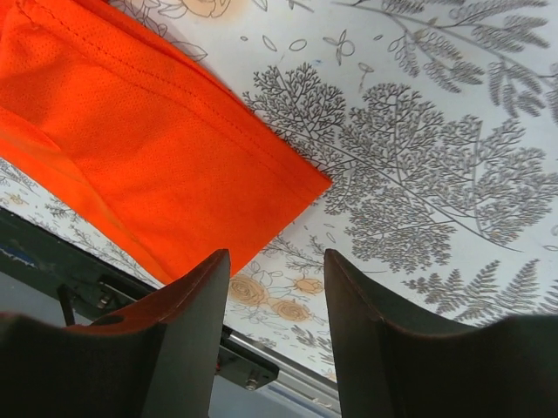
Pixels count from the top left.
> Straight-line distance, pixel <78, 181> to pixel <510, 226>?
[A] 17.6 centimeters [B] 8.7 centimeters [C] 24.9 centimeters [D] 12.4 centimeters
C
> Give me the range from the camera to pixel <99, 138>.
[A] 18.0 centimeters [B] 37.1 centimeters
A
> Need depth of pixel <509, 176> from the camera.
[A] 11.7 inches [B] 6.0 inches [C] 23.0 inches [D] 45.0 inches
B
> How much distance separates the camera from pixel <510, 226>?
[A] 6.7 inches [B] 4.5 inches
A
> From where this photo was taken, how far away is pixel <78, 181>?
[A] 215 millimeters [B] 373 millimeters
A
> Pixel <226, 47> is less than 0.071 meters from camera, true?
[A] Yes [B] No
B
